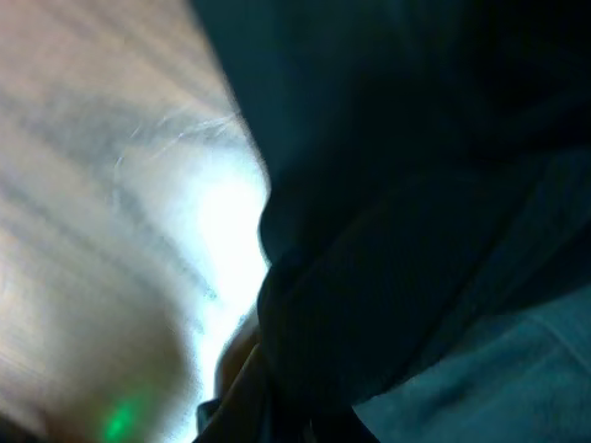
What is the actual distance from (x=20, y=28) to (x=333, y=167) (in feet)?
0.412

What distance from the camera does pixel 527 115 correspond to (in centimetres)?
13.4

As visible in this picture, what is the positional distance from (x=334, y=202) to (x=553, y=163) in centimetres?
7.4

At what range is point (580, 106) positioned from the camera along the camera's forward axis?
13.1 centimetres

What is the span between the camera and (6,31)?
0.144 m

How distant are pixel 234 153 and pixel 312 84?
0.121 feet

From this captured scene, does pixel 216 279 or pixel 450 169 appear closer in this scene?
pixel 450 169

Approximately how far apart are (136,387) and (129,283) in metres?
0.053

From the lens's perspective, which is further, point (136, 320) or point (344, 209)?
point (136, 320)

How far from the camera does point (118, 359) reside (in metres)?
0.181

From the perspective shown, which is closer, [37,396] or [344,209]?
[344,209]

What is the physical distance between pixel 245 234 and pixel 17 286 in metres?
0.110

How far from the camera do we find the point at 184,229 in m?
0.158

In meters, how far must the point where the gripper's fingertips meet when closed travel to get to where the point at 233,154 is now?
0.081

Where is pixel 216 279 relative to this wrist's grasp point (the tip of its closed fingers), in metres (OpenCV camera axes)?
(-0.029, -0.010, 0.068)

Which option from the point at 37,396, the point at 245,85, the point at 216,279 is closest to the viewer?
the point at 245,85

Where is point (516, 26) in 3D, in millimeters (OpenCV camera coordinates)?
(69, -61, 125)

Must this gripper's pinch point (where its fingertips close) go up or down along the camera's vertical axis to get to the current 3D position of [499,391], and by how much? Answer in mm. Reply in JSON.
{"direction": "down", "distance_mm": 34}

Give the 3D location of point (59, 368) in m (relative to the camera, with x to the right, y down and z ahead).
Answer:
(-0.113, 0.070, 0.186)

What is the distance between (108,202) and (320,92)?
0.308ft

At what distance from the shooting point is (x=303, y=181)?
0.477ft

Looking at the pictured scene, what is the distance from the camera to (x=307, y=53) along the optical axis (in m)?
0.135

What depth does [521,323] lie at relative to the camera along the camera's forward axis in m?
0.152

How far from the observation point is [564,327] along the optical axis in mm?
152

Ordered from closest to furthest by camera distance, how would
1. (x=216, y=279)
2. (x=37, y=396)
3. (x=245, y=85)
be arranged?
(x=245, y=85), (x=216, y=279), (x=37, y=396)

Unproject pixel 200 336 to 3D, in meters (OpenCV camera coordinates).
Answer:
(-0.041, 0.050, 0.172)

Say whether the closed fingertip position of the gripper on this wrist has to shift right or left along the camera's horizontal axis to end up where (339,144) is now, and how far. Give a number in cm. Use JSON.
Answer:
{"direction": "right", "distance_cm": 1.9}
